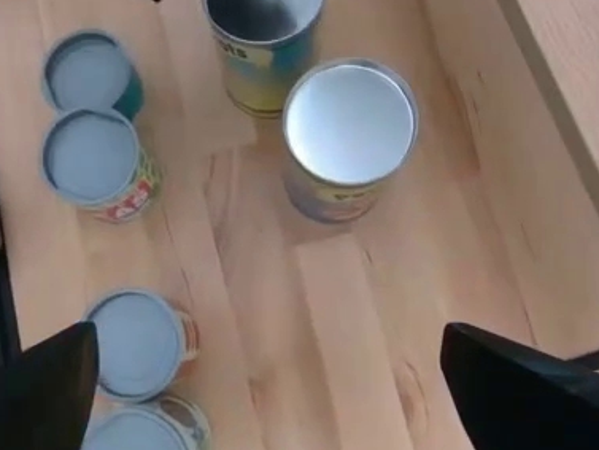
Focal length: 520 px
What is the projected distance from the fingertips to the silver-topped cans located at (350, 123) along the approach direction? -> approximately 17.3 cm
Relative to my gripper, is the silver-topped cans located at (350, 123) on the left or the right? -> right
